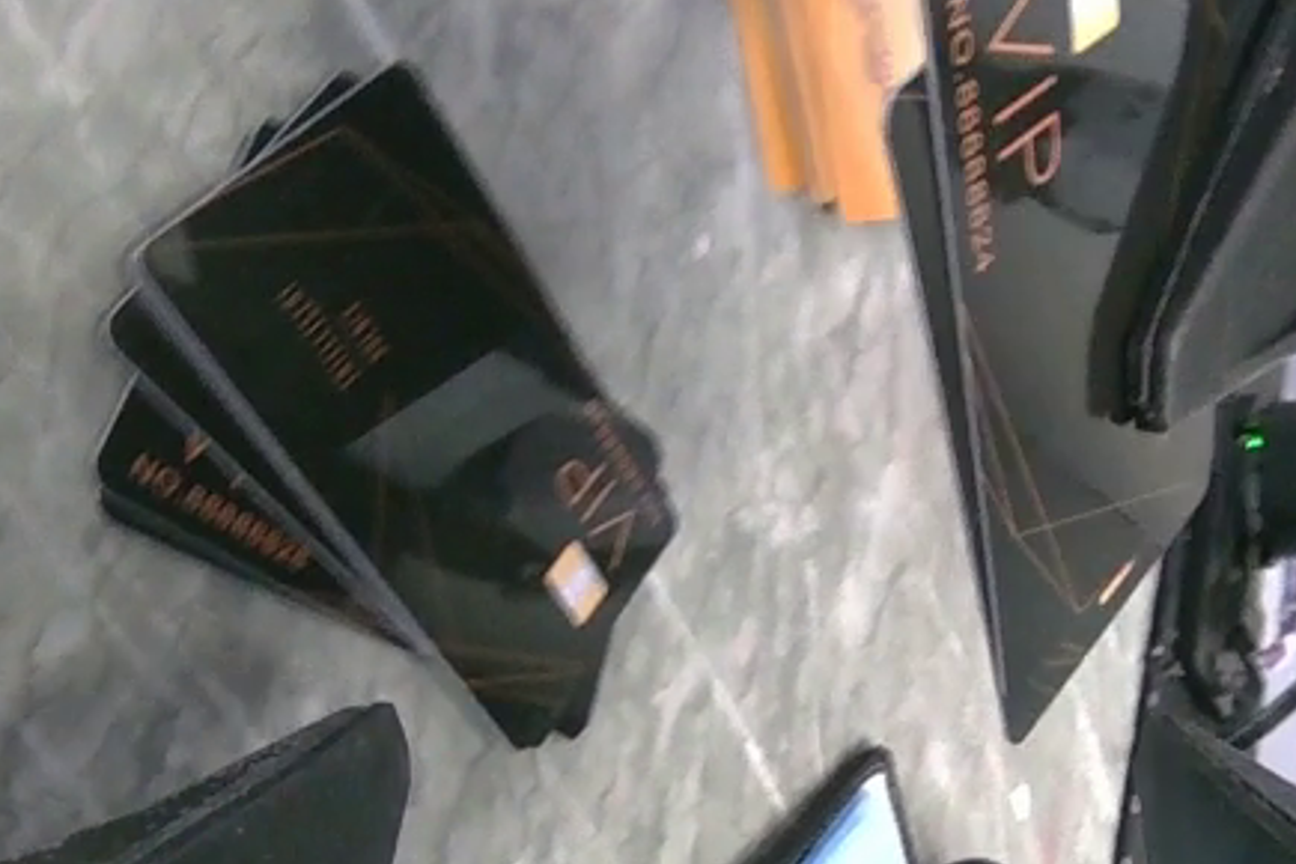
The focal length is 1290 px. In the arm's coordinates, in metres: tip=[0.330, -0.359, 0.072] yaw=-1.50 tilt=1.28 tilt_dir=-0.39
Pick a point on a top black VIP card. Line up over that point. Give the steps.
Top black VIP card: pixel (344, 299)
Where the gripper would land: (430, 744)
Error right in the image: about -0.024 m
Error up in the image: about 0.057 m
Image right, in the arm's axes = (cos(yaw), sin(yaw)) = (cos(-1.50), sin(-1.50)) = (0.071, -0.997)
Image up, in the arm's axes = (-sin(yaw), cos(yaw)) = (0.997, 0.071)
Move = error right * image right + error up * image up = -0.024 * (0.071, -0.997) + 0.057 * (0.997, 0.071) = (0.055, 0.028) m
Goal = tip + move = (0.330, -0.359) + (0.055, 0.028) = (0.385, -0.331) m
Length of the move = sqrt(0.055^2 + 0.028^2) = 0.062 m
Lined up already (within 0.02 m)? 0.062 >= 0.02, so no
